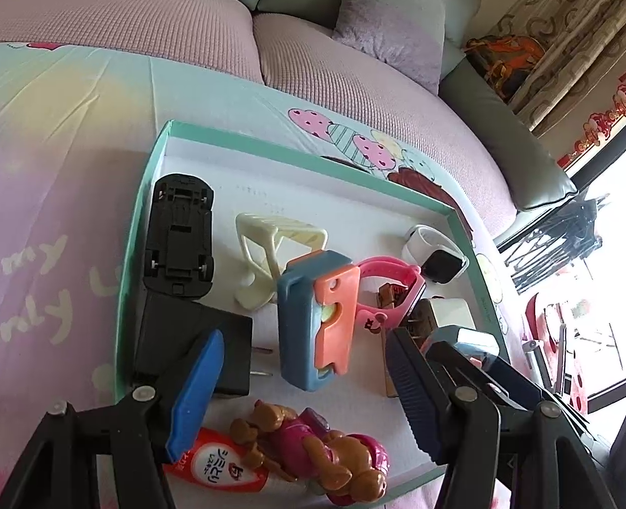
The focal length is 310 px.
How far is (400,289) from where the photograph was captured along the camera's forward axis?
0.219m

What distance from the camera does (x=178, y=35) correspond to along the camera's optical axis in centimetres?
31.9

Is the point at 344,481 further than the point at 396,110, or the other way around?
the point at 396,110

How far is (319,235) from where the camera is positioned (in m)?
0.147

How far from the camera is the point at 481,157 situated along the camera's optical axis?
72.1 cm

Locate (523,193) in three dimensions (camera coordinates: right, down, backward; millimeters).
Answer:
(637, -182, -772)

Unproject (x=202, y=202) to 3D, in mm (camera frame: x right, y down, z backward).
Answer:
(-60, -28, -162)

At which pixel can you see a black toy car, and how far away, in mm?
[180,234], 143 mm

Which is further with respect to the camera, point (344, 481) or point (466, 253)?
point (466, 253)

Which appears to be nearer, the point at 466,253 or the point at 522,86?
the point at 466,253

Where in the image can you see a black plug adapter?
(187,341)

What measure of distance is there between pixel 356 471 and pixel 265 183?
19.5cm

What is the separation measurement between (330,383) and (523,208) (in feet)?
2.982

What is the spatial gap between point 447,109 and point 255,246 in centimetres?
88.2

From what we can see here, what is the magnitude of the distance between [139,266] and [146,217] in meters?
0.029

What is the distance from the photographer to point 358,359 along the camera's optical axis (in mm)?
190

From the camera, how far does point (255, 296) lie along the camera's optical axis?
16.6 centimetres

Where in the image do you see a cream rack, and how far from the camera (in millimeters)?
[279,246], 145 millimeters

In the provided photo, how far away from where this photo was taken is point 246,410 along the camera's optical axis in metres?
0.141

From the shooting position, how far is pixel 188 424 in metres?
0.070
